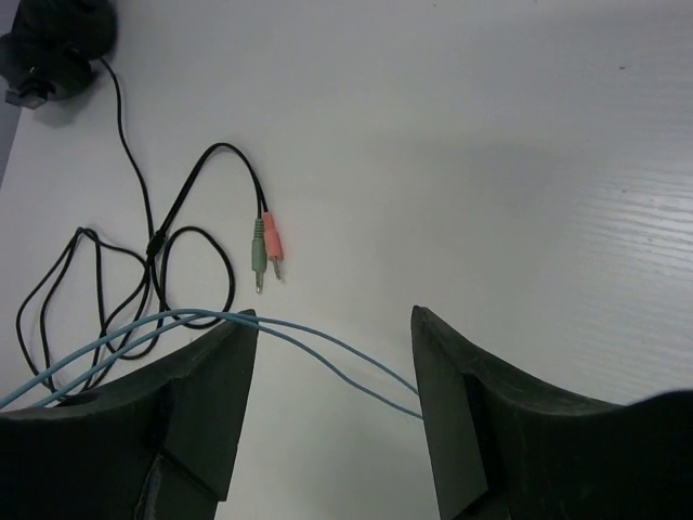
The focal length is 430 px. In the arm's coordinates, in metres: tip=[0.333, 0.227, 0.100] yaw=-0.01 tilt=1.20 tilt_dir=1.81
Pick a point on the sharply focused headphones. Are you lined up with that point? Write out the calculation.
Sharply focused headphones: pixel (51, 43)
Where the gripper would land if lowered straight down: (419, 334)
Gap right in the picture ≈ -0.318 m
Gap up in the picture ≈ 0.277 m
Picture right, in the arm's axes = (cos(yaw), sin(yaw)) = (cos(-0.01), sin(-0.01)) = (1.000, -0.010)
Picture up, in the arm's axes = (-sin(yaw), cos(yaw)) = (0.010, 1.000)
Move = gap right × picture right + gap up × picture up = -0.318 × (1.000, -0.010) + 0.277 × (0.010, 1.000) = (-0.315, 0.280) m
New position = tip + move = (0.333, 0.227) + (-0.315, 0.280) = (0.018, 0.507) m
Length of the move = √((-0.315)² + 0.280²) = 0.421 m
Lined up (within 0.02 m)? 0.421 ≥ 0.02, so no
